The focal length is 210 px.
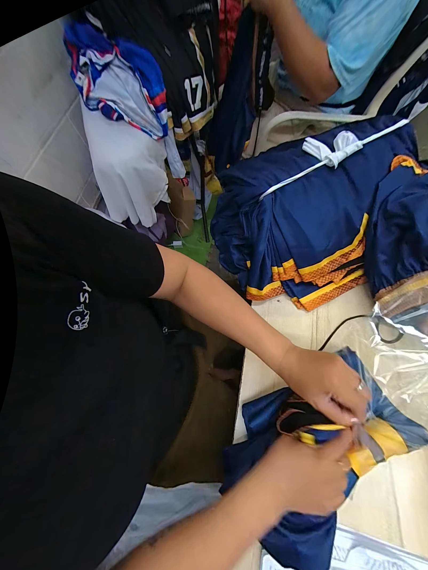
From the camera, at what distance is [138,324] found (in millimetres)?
351

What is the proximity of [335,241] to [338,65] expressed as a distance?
0.520 m

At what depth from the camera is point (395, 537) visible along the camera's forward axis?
31.5 cm

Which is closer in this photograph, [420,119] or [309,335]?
[309,335]

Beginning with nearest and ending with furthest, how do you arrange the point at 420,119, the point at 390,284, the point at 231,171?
the point at 390,284, the point at 231,171, the point at 420,119

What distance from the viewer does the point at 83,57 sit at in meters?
0.594

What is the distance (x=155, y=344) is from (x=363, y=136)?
21.34 inches

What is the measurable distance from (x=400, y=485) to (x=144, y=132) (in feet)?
3.251

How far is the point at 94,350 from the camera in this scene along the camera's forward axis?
1.105ft

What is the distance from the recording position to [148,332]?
14.27 inches

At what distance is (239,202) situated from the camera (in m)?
0.415

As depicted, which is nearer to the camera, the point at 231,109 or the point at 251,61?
the point at 251,61

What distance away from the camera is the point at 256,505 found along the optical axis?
0.259 metres

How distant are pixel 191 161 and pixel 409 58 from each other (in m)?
0.893

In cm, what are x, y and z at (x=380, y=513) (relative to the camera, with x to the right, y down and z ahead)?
(26.4, 36.3, 32.8)

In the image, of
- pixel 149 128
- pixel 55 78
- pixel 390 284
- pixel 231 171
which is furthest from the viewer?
pixel 55 78

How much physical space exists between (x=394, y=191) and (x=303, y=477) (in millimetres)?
478

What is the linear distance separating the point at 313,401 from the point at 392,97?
1.537 meters

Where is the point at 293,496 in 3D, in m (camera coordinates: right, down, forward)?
(0.102, 0.271, 0.264)

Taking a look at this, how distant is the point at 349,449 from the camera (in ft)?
0.947

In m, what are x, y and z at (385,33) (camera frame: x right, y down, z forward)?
(0.421, -0.618, 0.507)

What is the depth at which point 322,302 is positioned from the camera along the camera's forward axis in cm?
44.7

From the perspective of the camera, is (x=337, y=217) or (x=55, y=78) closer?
(x=337, y=217)
